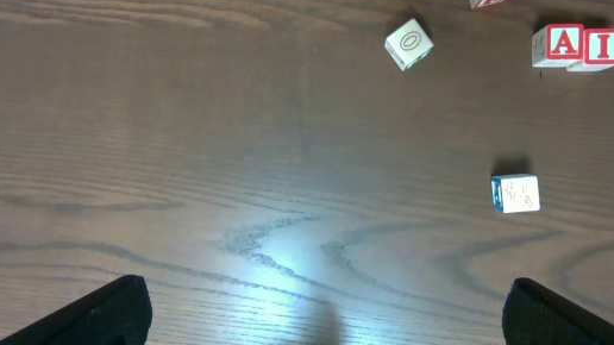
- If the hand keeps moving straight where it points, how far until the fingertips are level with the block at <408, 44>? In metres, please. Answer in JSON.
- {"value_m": 0.275}
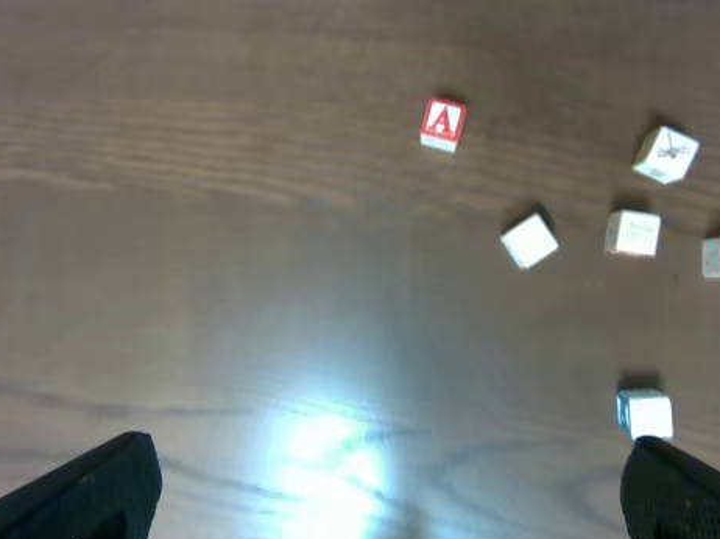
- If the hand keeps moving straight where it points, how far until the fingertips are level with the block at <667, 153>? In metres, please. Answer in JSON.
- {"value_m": 0.314}
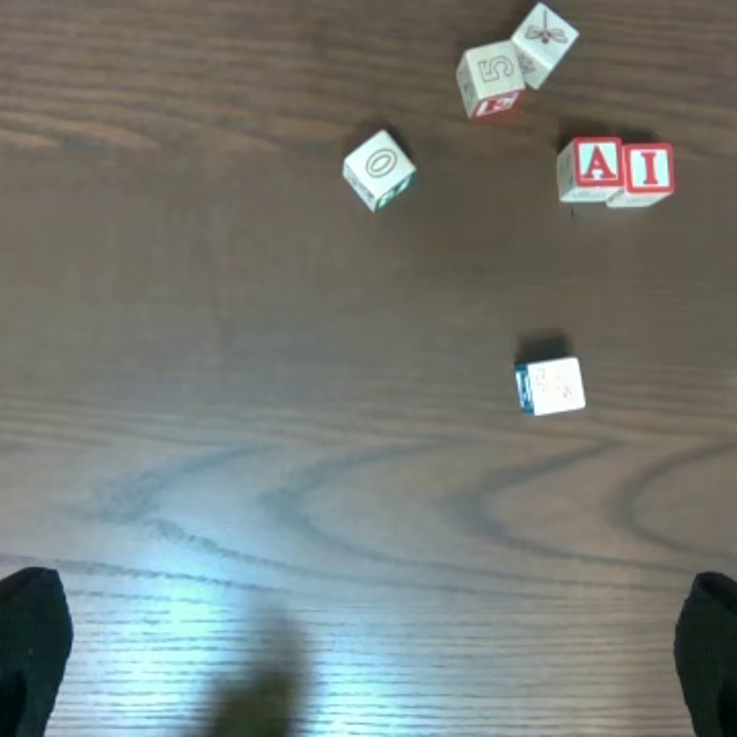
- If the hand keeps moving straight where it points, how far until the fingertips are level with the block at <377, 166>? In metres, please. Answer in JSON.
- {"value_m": 0.323}
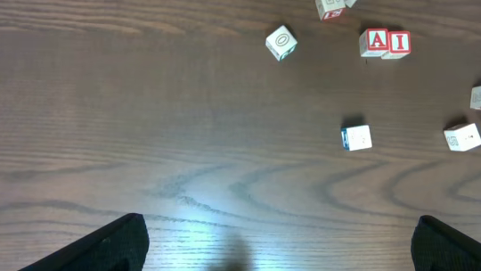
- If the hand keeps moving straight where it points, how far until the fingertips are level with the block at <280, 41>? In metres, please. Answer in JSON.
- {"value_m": 0.318}
